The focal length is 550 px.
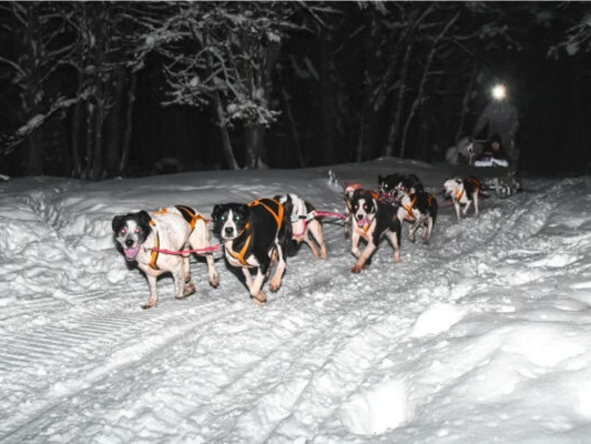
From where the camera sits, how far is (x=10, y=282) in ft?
26.3

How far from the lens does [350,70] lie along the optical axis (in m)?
32.0

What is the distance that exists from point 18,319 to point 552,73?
35.2 metres

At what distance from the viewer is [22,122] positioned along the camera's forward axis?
63.2ft

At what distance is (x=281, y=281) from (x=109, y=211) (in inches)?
204

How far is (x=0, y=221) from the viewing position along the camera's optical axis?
34.2 feet

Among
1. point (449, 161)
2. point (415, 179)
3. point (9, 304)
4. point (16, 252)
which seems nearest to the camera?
point (9, 304)

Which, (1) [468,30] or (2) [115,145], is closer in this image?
(2) [115,145]

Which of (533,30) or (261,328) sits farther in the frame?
(533,30)

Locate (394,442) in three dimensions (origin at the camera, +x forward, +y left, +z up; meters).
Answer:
(3.78, -0.67, -1.50)

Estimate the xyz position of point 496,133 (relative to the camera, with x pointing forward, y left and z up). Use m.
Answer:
(21.24, -7.70, 3.38)

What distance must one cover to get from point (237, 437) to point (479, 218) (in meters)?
9.96

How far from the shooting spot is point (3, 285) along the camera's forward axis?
7.89 metres

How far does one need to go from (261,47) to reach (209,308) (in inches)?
520

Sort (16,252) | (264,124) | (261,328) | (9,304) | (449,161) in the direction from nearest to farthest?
(261,328)
(9,304)
(16,252)
(264,124)
(449,161)

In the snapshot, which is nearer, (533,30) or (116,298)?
(116,298)

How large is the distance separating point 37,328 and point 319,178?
40.7 ft

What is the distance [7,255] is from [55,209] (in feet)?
11.0

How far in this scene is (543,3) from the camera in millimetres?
29665

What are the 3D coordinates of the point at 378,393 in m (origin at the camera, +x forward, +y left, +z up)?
(4.56, -0.69, -1.41)

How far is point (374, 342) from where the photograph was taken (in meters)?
5.64

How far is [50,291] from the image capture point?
7.94m

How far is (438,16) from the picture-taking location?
29.6 metres
